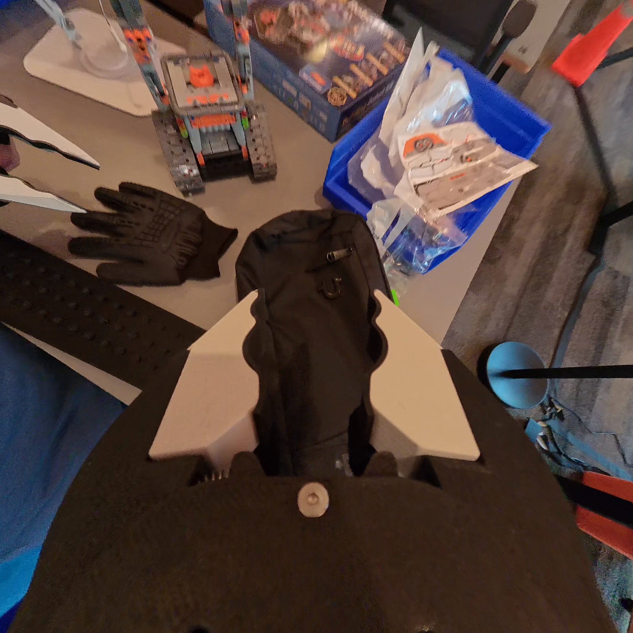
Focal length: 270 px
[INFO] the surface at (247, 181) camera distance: 440 mm
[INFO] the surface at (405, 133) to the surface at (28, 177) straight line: 559 mm
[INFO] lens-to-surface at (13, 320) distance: 325 mm
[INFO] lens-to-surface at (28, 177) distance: 395 mm
